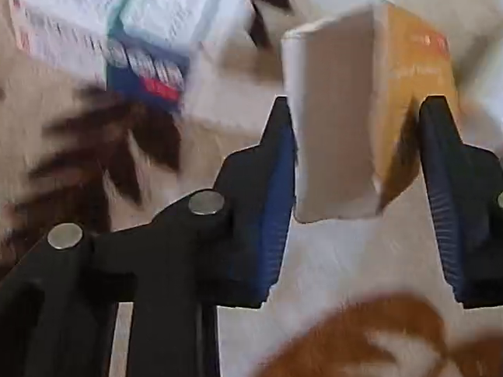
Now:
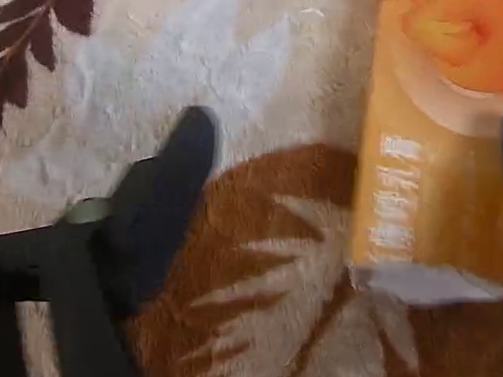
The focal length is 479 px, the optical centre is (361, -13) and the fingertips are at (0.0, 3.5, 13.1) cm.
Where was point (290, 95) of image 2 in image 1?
[378, 250]
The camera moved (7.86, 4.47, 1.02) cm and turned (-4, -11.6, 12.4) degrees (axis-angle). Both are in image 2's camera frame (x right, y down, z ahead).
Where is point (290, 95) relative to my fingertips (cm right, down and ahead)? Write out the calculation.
Same point in image 1: (378, 250)
Lens distortion: large, but it has little effect on this depth
Corrected for the turn = (378, 250) rotated by (4, 11.6, -12.4) degrees = (528, 197)
Parallax in x = 528 - 290 = 238 px
Pixels from centre = 528 - 361 = 167 px
Depth = (focal length · move right - pixels from centre · move ahead) / parallax = (479 · 7.86 - 167 · 1.02) / 238 = (3764.94 - 170.34) / 238 = 3594.6 / 238 = 15.1 cm
Right of the camera = (x - centre x) · depth / focal length = (290 - 361) · 15.1 / 479 = -2.2 cm
Down from the camera = (y - centre y) · depth / focal length = (95 - (-13)) · 15.1 / 479 = 3.4 cm
Offset = (right, down, depth) - fingertips = (-2.2, 3.4, 15.1) - (0.0, 3.5, 13.1) = (-2.2, -0.1, 2.0) cm
Between the fingers? no
